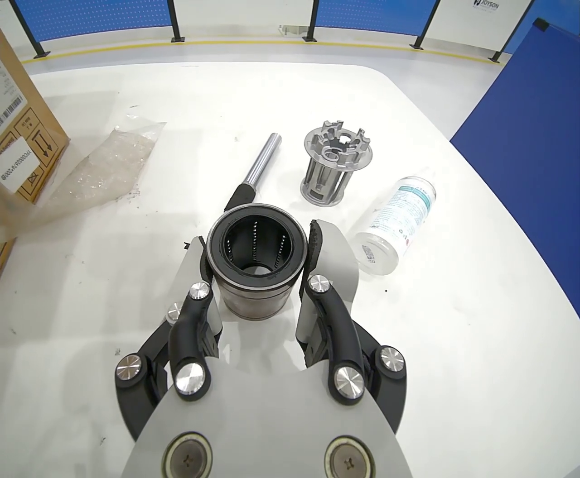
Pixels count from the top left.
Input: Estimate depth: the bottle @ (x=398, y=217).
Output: roughly 16 centimetres
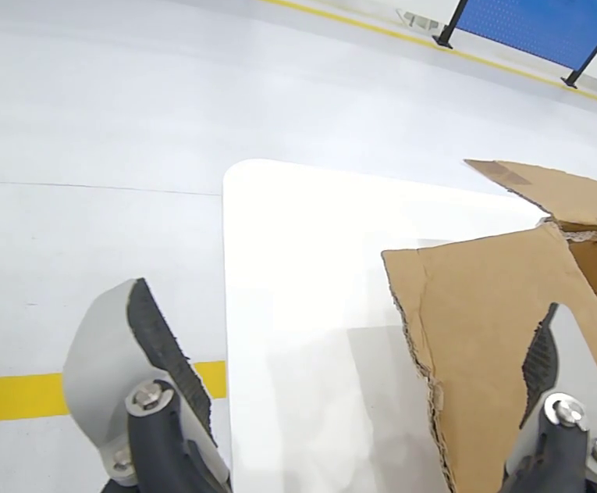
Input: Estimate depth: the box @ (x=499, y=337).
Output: roughly 19 centimetres
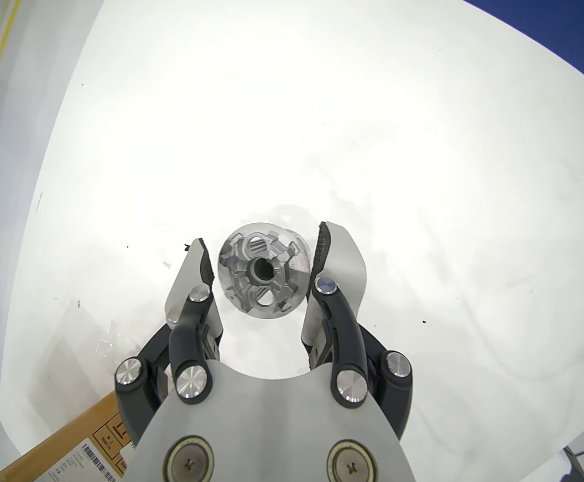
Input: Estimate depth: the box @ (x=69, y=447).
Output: roughly 18 centimetres
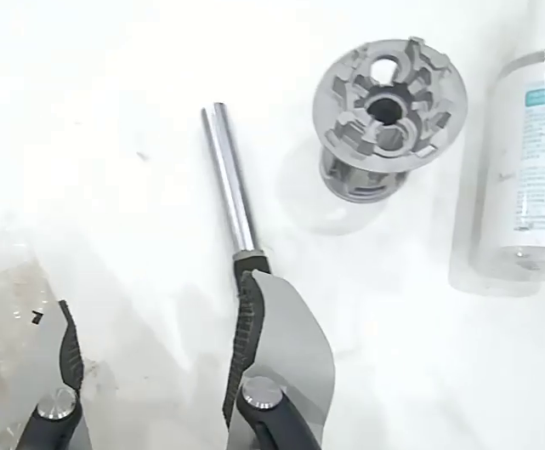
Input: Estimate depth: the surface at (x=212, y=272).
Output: roughly 22 centimetres
